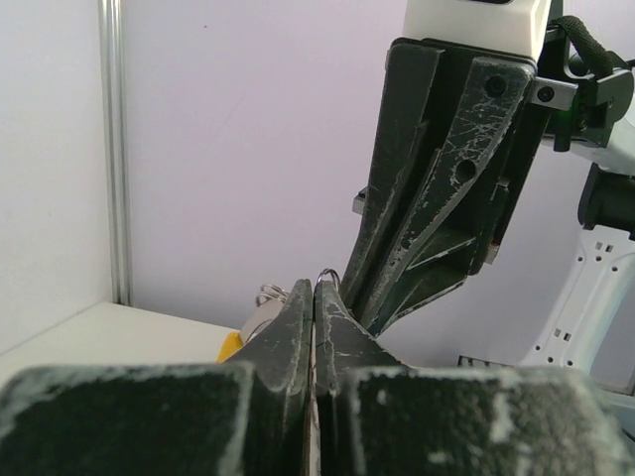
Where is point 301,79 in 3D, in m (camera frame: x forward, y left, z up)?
(0.760, 0.029, 0.281)

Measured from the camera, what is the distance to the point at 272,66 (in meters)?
0.766

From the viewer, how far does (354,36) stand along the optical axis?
0.721m

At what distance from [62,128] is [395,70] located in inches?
29.55

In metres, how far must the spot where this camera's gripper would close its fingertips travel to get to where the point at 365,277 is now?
0.028

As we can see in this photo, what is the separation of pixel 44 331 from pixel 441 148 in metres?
0.830

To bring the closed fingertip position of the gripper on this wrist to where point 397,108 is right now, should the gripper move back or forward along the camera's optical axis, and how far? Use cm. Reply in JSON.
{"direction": "forward", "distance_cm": 2.6}

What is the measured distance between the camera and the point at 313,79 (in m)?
0.755

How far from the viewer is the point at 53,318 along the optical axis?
0.786 meters

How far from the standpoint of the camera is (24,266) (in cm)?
71.0

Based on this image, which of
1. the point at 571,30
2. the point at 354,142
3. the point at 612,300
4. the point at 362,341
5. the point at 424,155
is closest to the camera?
the point at 362,341

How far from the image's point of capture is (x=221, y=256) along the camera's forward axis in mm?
878

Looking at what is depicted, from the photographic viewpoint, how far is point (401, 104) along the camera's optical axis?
0.174 metres

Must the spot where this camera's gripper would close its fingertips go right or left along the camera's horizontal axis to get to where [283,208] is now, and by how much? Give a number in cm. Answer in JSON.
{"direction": "left", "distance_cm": 6.4}

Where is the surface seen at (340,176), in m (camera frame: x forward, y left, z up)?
(0.783, -0.043, 0.113)

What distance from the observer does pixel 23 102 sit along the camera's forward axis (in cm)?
66.5

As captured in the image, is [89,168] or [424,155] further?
[89,168]

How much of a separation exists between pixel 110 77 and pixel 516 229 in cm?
79.7

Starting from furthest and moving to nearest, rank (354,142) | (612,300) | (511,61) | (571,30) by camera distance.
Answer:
(354,142)
(612,300)
(571,30)
(511,61)

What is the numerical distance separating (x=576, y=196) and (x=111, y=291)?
0.924 meters

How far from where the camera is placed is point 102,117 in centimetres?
83.3

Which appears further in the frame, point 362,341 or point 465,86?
point 465,86

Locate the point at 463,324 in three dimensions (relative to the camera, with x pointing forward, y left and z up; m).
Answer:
(0.788, -0.271, -0.161)

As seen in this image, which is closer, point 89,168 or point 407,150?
point 407,150

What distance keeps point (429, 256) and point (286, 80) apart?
2.169 ft

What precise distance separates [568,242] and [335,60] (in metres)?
0.502

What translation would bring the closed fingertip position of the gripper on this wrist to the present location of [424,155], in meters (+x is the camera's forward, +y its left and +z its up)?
(0.029, -0.045, 0.053)
